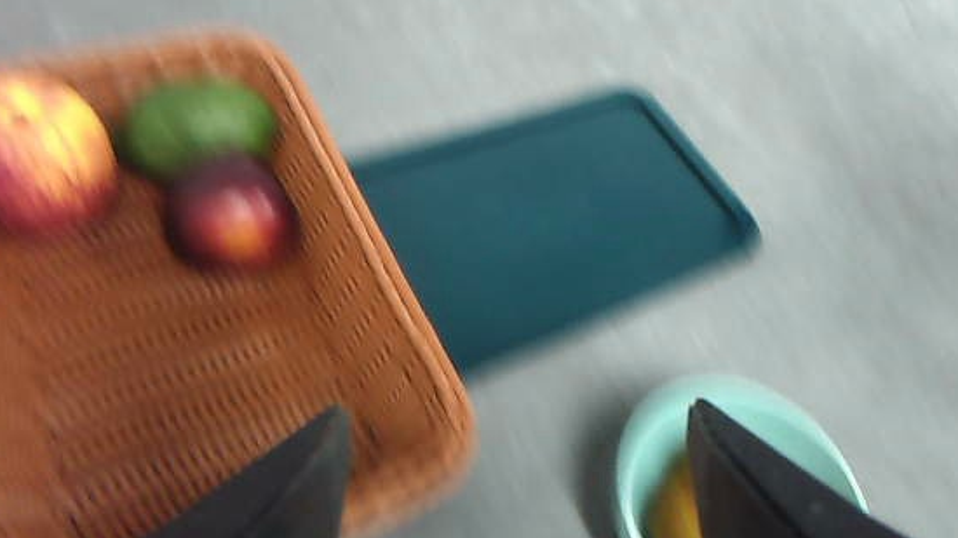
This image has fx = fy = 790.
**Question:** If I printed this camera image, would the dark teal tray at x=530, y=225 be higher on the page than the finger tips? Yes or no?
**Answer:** Yes.

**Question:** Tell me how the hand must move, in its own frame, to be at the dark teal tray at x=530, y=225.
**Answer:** You'd move 0.4 cm right, 9.7 cm down and 36.3 cm forward.

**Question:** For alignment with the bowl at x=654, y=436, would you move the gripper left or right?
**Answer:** Looks like right.

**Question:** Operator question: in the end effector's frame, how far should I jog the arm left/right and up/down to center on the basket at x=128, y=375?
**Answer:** To center the basket at x=128, y=375 on the tool axis, the gripper moves 18.8 cm left and 12.3 cm down.

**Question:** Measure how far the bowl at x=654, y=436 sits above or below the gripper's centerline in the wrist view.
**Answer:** I'd say 16.8 cm down.

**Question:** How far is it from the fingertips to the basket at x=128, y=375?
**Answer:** The fingertips are 31.8 cm from the basket.

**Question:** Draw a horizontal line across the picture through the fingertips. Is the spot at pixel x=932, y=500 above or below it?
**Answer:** The spot at pixel x=932, y=500 appears below the fingertips in the picture.

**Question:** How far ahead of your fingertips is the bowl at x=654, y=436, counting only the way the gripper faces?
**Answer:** 24.1 cm forward.

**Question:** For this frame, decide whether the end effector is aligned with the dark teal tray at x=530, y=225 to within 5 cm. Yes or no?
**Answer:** No.

